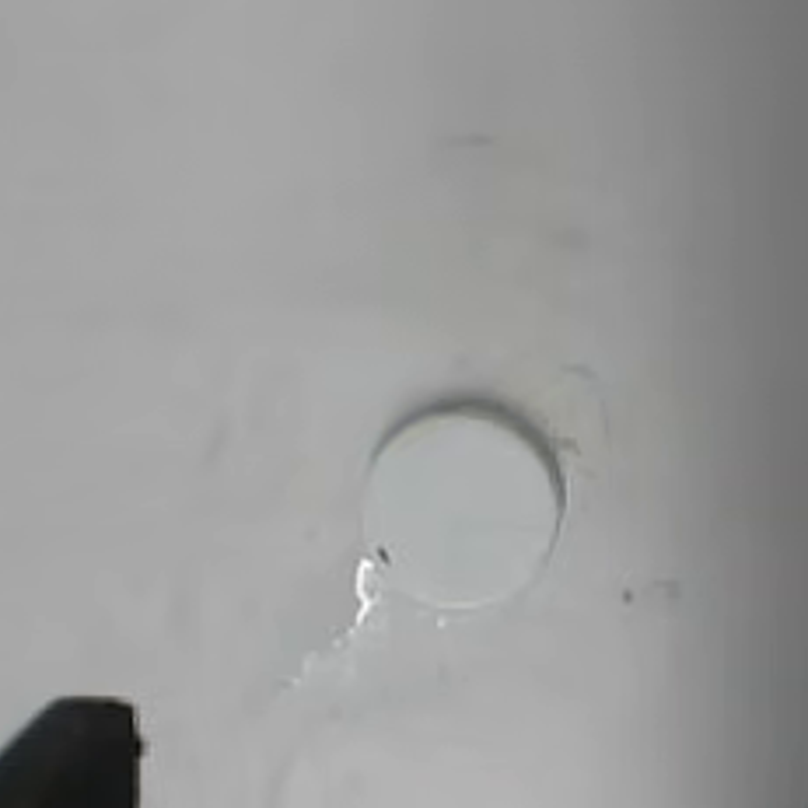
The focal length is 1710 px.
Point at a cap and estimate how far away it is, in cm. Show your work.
Location: (466, 505)
Opposite edges: (365, 505), (564, 505)
Apparent size = 564 − 365 = 199 px
Actual size ≈ 3.8 cm
Distance = focal length × actual size / apparent size = 1710 × 3.8 / 199 = 32.7 cm
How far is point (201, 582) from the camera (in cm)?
33.9
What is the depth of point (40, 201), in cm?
33.1
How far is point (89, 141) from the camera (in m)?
0.329
